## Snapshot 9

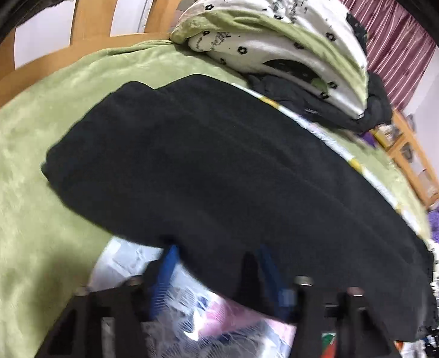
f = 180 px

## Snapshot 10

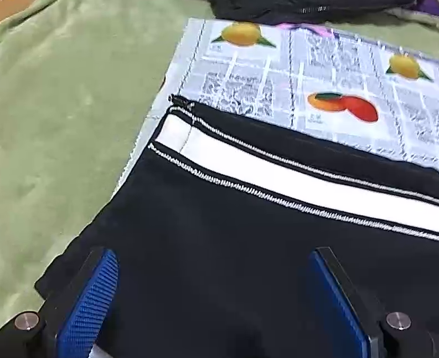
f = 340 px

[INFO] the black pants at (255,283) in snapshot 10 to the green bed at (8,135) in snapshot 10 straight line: 11.0 in
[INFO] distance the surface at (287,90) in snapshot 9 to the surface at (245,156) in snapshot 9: 12.8 in
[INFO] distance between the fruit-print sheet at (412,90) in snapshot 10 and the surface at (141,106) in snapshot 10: 13.6 in
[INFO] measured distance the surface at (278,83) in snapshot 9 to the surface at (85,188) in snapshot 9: 17.6 in
